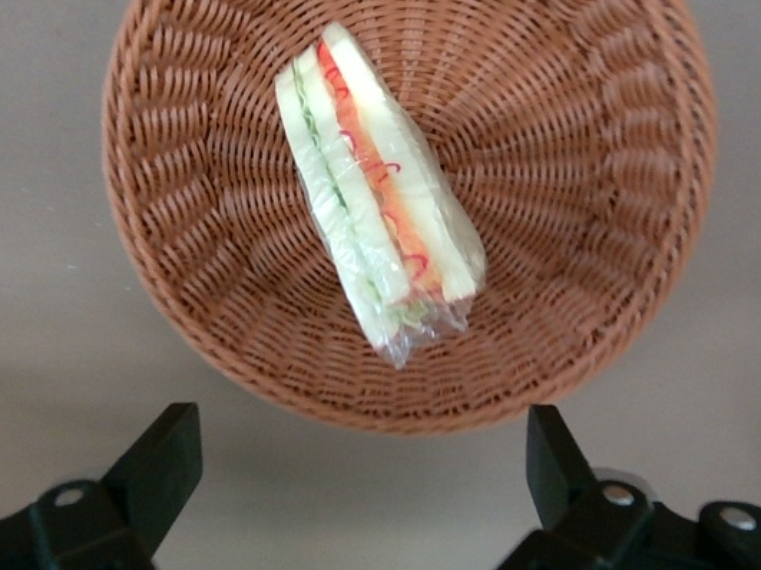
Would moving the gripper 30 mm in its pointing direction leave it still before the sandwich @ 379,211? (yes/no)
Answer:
yes
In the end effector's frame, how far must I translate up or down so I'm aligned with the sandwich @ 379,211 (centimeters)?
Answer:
5.1 up
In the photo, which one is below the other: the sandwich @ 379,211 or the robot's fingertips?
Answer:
the robot's fingertips
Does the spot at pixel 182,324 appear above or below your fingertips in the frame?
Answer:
above
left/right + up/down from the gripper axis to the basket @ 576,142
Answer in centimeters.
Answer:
10.3 to the right, 7.8 up
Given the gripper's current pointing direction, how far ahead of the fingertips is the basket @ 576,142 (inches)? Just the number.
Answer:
5.9
